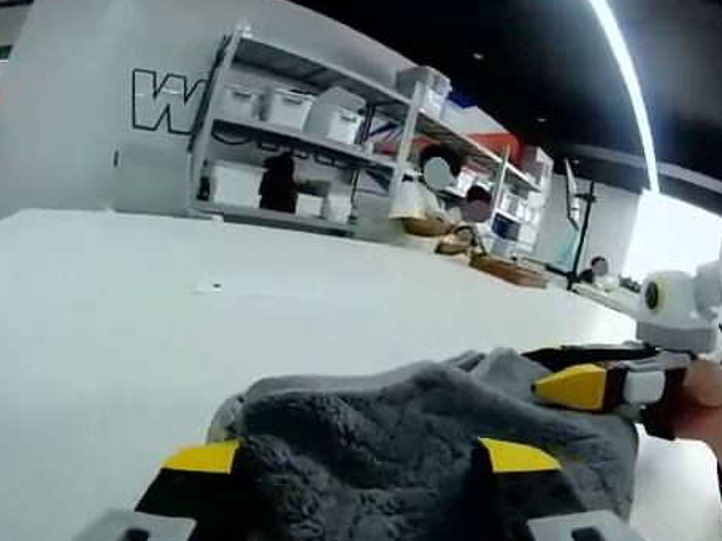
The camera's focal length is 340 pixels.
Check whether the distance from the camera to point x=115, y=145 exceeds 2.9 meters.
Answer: No
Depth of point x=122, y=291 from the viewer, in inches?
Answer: 11.5 inches
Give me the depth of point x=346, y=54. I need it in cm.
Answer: 265.0 centimeters
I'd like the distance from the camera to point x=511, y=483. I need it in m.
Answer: 0.071 meters
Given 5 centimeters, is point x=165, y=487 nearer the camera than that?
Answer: No
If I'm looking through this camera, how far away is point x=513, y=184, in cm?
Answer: 424.5 centimeters
